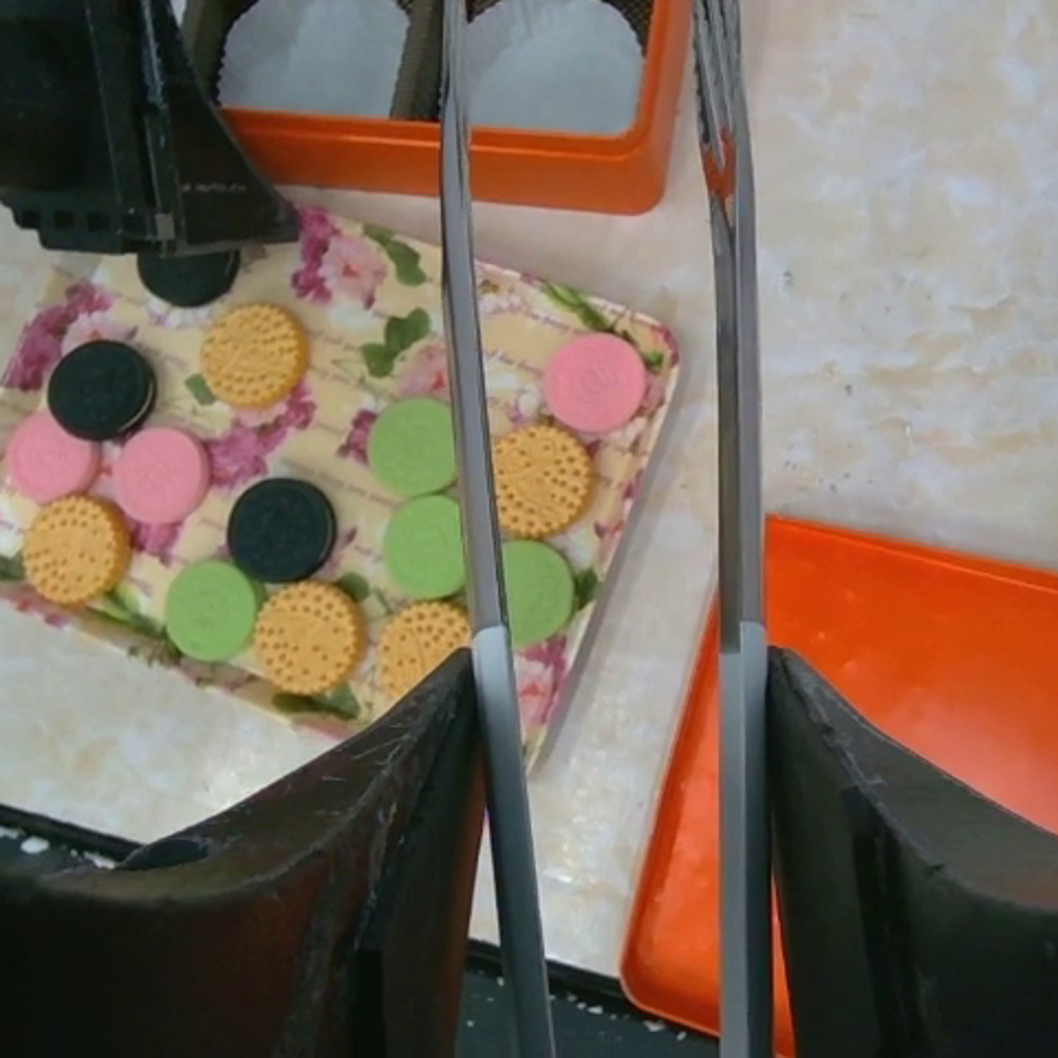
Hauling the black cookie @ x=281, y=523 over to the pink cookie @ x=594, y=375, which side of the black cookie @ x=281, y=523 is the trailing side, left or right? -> left
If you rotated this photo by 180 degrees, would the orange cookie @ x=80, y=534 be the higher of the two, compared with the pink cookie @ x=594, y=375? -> yes
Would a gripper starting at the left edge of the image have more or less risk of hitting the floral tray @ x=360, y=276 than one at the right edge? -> more
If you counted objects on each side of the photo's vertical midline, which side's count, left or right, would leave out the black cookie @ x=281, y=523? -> right
